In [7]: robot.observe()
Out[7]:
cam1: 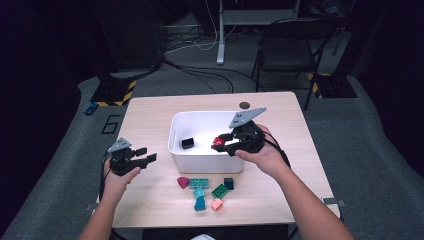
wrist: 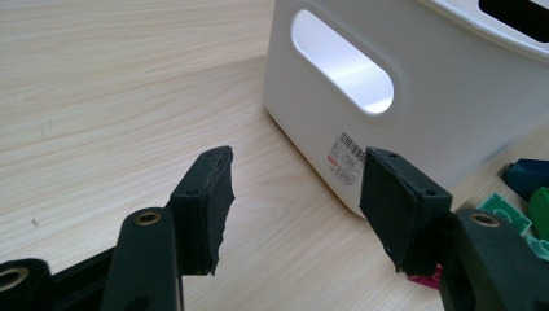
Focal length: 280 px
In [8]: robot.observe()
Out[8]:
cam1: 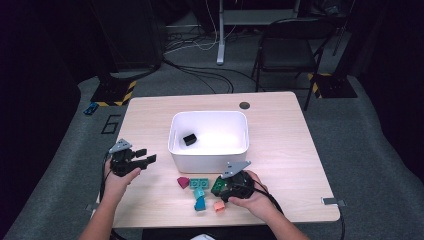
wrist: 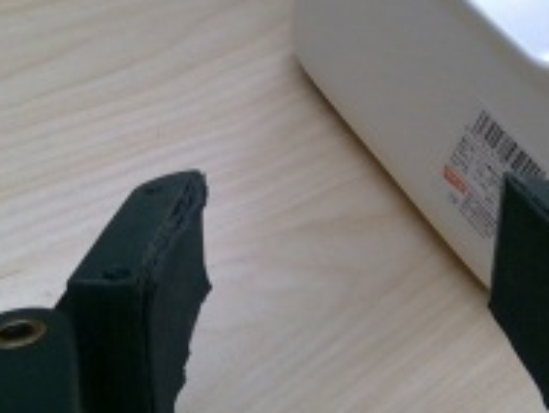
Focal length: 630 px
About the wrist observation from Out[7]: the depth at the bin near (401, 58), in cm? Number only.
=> 12.7
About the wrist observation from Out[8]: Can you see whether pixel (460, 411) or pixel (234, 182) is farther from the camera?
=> pixel (234, 182)
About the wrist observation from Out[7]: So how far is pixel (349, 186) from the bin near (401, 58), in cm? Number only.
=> 9.1
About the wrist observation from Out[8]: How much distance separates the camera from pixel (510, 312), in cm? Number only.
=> 10.0
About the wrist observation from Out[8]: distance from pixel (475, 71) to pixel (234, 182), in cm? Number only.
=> 9.3
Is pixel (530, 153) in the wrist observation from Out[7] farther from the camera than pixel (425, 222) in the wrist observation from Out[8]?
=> Yes
